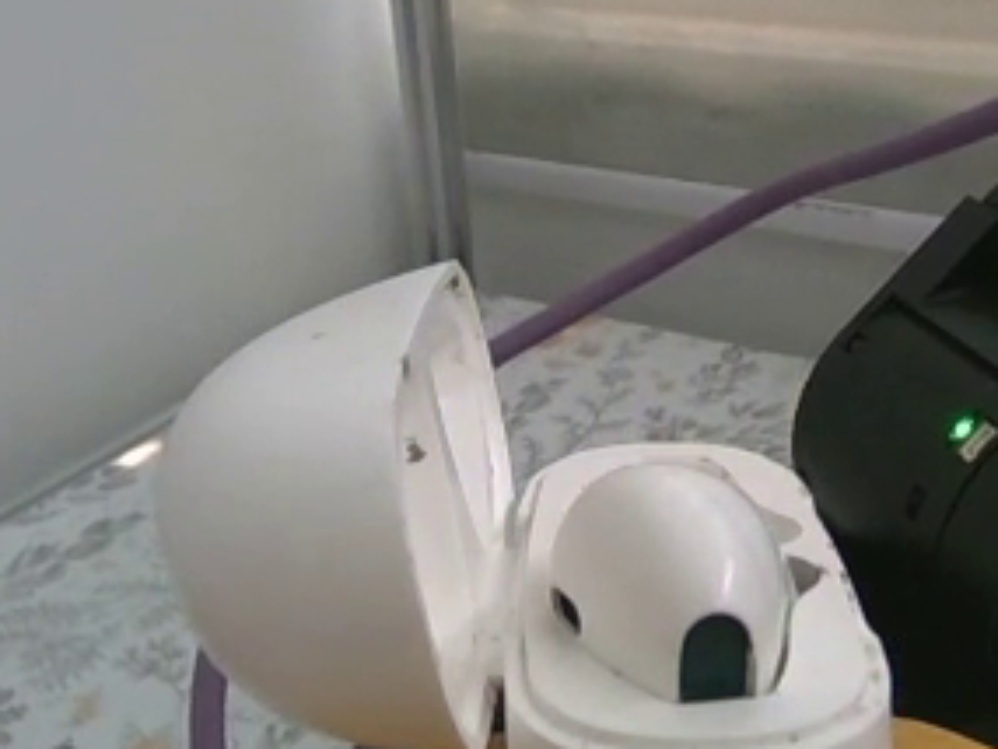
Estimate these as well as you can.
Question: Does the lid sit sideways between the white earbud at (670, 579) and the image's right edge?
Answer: no

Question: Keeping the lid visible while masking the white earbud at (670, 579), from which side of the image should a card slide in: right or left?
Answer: right

